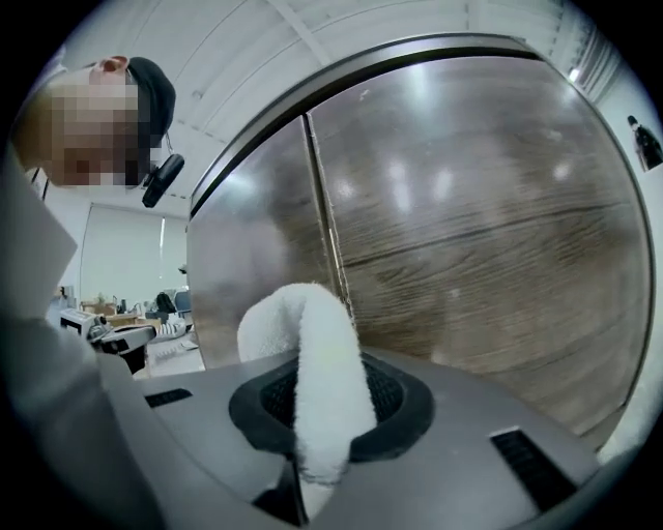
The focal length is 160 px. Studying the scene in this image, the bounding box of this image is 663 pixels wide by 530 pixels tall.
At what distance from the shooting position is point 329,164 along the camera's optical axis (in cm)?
13.1

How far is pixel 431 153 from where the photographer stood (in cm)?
9.3

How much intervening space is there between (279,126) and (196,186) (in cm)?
28.0

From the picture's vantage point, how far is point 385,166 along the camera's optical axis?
0.110 m

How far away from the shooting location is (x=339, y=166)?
12.7cm

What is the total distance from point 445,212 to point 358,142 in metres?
0.095

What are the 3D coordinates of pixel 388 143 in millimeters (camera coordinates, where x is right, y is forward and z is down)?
(45, 106, -101)

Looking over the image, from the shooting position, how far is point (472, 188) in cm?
8.4

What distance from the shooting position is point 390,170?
10.9 cm

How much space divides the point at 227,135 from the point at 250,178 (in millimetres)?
2890

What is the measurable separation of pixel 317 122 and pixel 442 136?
0.128m

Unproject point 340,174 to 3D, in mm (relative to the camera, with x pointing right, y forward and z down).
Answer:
(5, 127, -81)

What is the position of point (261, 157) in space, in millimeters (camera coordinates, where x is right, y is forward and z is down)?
(-98, 176, -146)

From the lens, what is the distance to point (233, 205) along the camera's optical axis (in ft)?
0.644

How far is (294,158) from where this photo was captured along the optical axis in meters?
0.150

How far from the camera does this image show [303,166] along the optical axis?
14.6 cm

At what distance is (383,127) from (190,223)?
432mm
